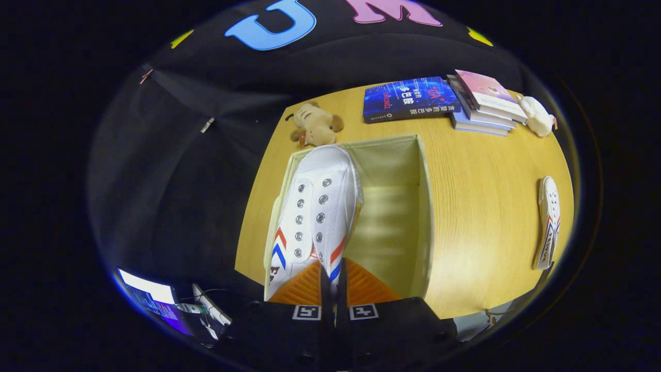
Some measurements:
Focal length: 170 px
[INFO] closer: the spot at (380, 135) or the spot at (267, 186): The spot at (380, 135)
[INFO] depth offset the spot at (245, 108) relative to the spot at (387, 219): 43 cm
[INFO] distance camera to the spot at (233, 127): 81 cm
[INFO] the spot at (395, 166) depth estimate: 26 cm
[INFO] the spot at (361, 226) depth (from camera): 34 cm
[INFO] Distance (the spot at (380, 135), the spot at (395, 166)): 21 cm
